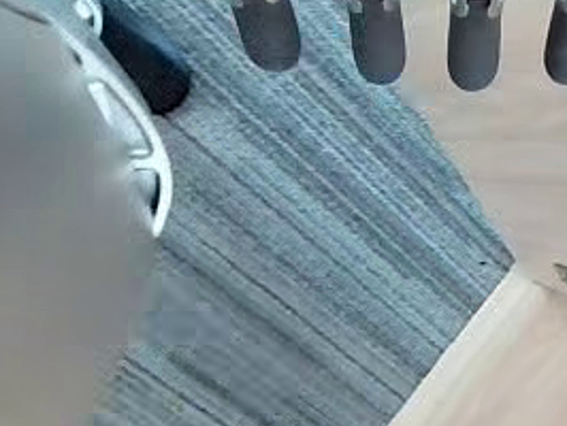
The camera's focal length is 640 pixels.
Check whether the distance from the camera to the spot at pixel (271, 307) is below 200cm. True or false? true
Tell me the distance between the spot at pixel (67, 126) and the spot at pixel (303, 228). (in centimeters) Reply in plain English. The distance from the spot at pixel (67, 126) to the spot at pixel (303, 228) is 46.3cm.
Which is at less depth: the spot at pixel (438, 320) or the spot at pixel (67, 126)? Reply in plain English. Checking the spot at pixel (438, 320) against the spot at pixel (67, 126), the one with less depth is the spot at pixel (67, 126).
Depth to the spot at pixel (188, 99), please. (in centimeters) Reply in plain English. The range from the camera to the spot at pixel (188, 99) is 61.2cm.
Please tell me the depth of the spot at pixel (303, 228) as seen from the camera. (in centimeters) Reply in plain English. The distance between the camera and the spot at pixel (303, 228) comes out to 63.8cm.
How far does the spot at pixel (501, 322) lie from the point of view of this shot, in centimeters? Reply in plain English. From where the picture was taken, the spot at pixel (501, 322) is about 63.0cm away.
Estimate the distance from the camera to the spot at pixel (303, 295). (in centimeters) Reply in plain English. In camera coordinates, the spot at pixel (303, 295) has a depth of 64.5cm.
